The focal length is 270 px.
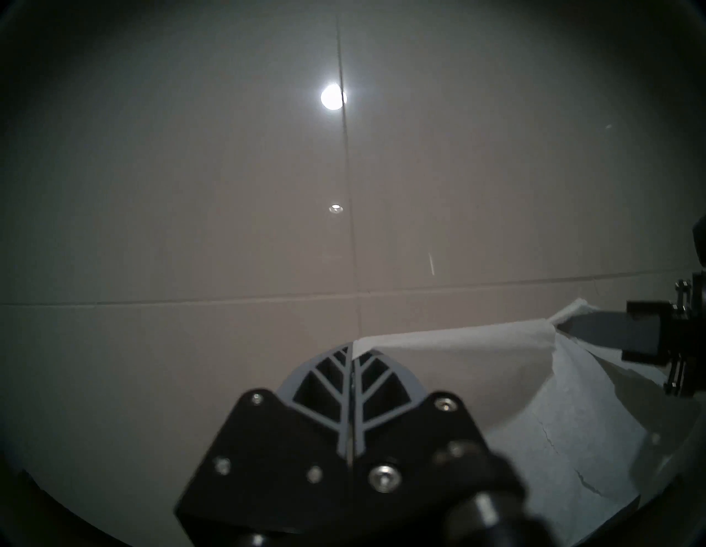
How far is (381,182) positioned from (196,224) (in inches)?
8.77

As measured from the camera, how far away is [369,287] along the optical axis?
27.7 cm

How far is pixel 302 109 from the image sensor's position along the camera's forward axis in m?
0.354

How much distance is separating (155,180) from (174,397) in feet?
0.868

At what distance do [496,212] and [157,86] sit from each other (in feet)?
1.849

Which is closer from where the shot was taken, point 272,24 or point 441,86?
point 441,86

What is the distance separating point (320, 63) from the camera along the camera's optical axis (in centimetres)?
38.9

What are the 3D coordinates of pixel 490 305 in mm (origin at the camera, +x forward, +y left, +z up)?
(277, -147, -33)

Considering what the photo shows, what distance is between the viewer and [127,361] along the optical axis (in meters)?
0.241

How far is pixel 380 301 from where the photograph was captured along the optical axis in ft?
0.897

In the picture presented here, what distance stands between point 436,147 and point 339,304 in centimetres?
24.6

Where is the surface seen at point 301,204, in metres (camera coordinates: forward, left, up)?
(0.306, 0.058, 0.081)

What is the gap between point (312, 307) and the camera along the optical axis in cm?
26.8

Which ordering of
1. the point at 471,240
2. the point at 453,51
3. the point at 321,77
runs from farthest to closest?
the point at 453,51 → the point at 321,77 → the point at 471,240

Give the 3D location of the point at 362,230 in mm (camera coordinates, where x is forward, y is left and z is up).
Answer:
(298, -12, 49)

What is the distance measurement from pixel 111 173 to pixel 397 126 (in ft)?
1.328

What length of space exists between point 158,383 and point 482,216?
1.305ft

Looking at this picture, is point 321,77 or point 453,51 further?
point 453,51

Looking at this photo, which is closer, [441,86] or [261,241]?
[261,241]

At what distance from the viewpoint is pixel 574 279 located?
292mm

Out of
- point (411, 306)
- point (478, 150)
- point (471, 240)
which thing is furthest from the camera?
point (478, 150)

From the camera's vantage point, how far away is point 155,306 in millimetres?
260

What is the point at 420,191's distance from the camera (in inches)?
12.53
